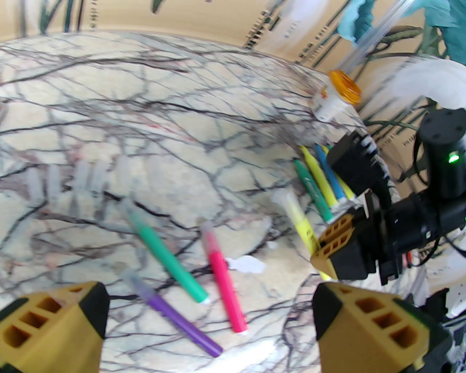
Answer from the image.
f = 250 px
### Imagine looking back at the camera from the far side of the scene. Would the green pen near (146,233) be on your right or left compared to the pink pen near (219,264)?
Right.

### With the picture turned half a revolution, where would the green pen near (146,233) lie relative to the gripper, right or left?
Right.

